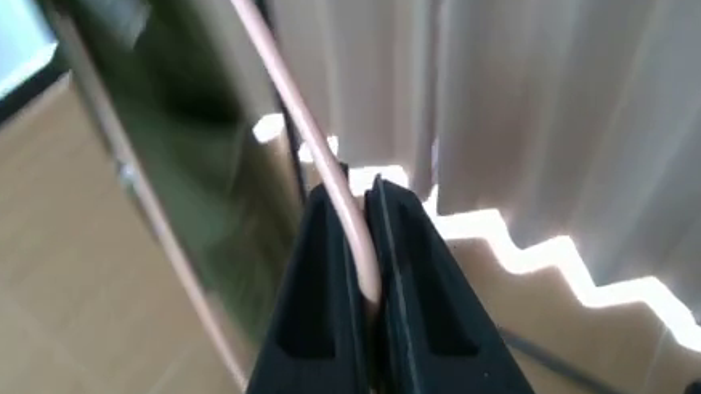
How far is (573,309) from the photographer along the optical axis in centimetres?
99.5

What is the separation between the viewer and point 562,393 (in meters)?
0.943

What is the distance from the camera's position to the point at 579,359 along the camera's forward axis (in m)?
0.960

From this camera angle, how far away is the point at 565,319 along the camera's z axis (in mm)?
991

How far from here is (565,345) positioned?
973mm

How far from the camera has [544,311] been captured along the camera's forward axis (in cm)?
99.9

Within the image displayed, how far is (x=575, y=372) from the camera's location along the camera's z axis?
3.123 feet

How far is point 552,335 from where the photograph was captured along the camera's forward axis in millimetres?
982
